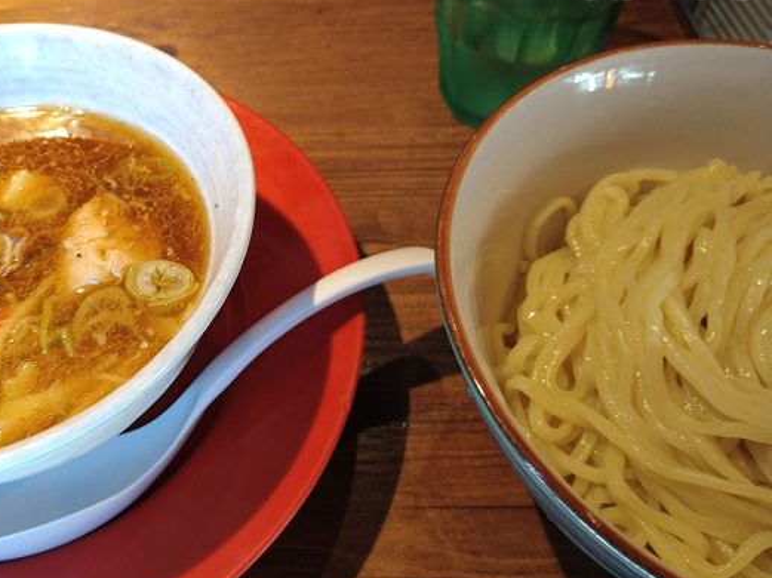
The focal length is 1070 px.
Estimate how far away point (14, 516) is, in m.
0.281
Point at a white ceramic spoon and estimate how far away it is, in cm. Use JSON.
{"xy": [117, 457], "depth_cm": 29.2}
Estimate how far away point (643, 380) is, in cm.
28.7
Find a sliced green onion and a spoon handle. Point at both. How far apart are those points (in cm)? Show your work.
Sliced green onion: pixel (160, 282), depth ≈ 31.1 cm
Spoon handle: pixel (295, 317), depth ≈ 30.0 cm
Offset across the image ≈ 4.1 cm
Depth offset = 31.1 - 30.0 = 1.1 cm
Total distance = sqrt(offset across the image^2 + depth offset^2) = sqrt(4.1^2 + 1.1^2) = 4.2 cm
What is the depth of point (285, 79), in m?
0.424
